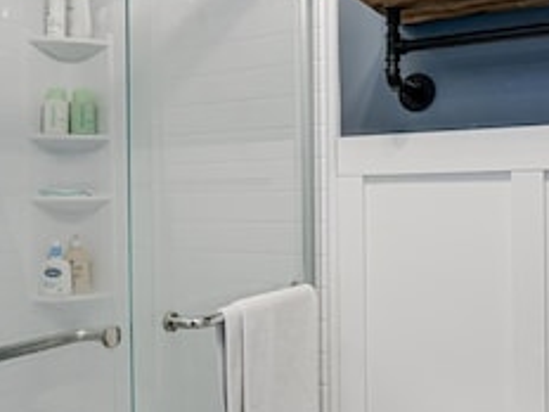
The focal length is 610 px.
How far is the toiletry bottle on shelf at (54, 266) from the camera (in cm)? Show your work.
Opposite edges: (57, 242), (57, 296)
True size ≈ 11.9 cm
Size in the image = 296 − 242 = 54 px
Distance from the camera = focal length × true size ÷ size in the image = 610 × 11.9 ÷ 54 = 134.4 cm
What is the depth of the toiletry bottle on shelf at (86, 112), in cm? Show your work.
Opposite edges: (84, 89), (84, 135)
True size ≈ 9.8 cm
Size in the image = 135 − 89 = 46 px
Distance from the camera = focal length × true size ÷ size in the image = 610 × 9.8 ÷ 46 = 130.0 cm
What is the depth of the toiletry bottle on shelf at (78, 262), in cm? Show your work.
Opposite edges: (74, 237), (84, 293)
True size ≈ 12.3 cm
Size in the image = √((84 − 74)² + (293 − 237)²) = 57 px
Distance from the camera = focal length × true size ÷ size in the image = 610 × 12.3 ÷ 57 = 131.6 cm
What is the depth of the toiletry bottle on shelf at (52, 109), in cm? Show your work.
Opposite edges: (55, 88), (53, 136)
True size ≈ 10.4 cm
Size in the image = √((55 − 53)² + (136 − 88)²) = 48 px
Distance from the camera = focal length × true size ÷ size in the image = 610 × 10.4 ÷ 48 = 132.2 cm
